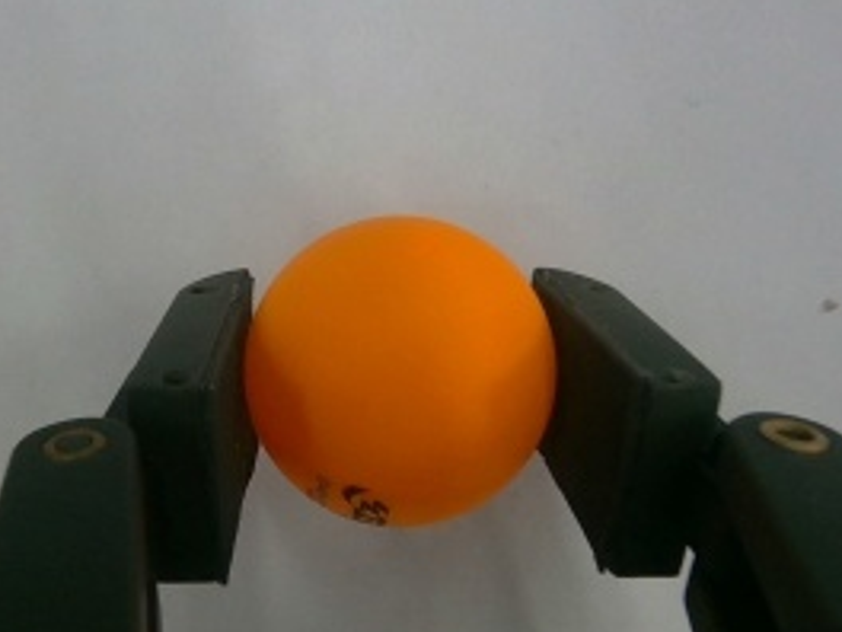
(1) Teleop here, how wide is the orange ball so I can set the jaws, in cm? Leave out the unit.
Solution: 4.0
